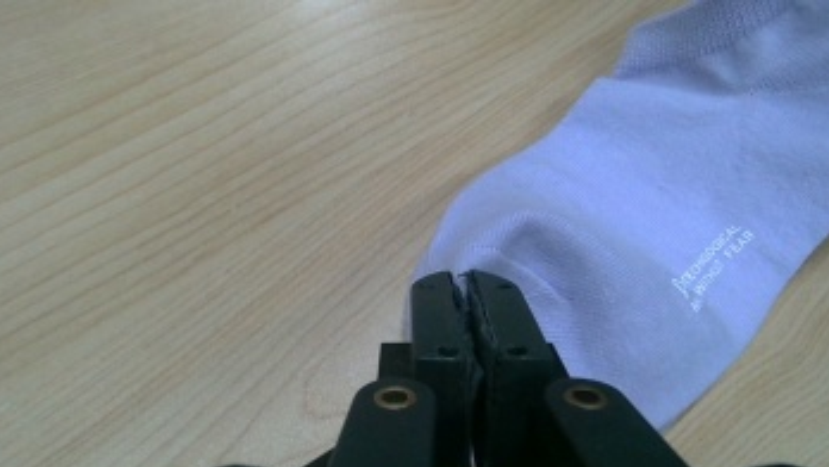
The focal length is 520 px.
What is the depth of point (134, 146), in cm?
17.1
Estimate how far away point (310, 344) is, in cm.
14.7
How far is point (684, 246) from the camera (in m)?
0.161
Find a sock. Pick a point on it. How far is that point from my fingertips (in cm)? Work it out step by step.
Where the fingertips would meet: at (451, 320), depth ≈ 11.4 cm
Sock: at (651, 220), depth ≈ 16.4 cm
Forward = object depth − fingertip depth = 16.4 − 11.4 = 5.0 cm
Right of the fingertips ≈ 6.8 cm
Down from the fingertips ≈ -2.8 cm
Distance = √(forward² + right² + down²) = √(5.0² + 6.8² + (-2.8)²) = 8.9 cm
